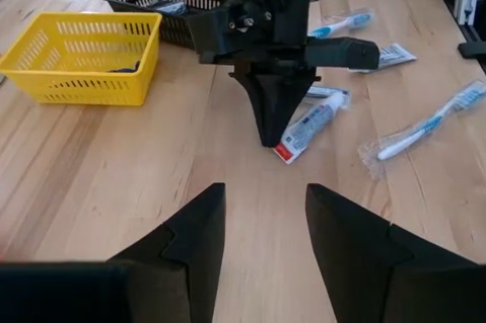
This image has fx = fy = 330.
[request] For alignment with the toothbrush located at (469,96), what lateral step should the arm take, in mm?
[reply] Maybe 240 mm right.
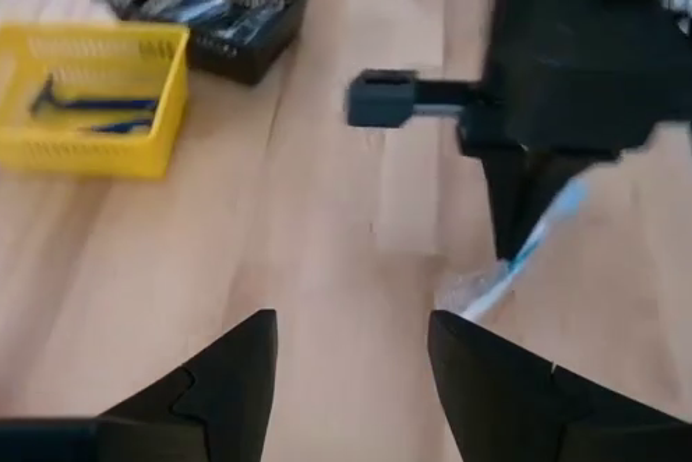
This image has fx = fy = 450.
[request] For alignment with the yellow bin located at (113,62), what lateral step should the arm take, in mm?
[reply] Maybe 174 mm left.
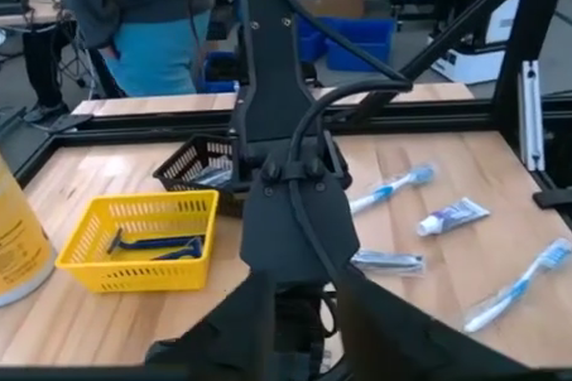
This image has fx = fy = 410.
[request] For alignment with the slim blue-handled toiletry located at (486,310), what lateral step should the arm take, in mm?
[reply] Maybe 190 mm right.
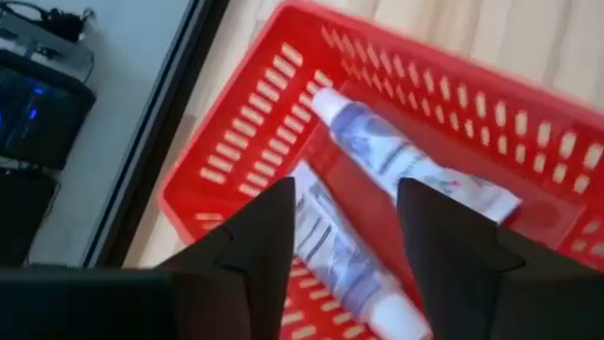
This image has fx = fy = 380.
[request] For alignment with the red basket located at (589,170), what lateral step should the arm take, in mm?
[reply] Maybe 73 mm right.
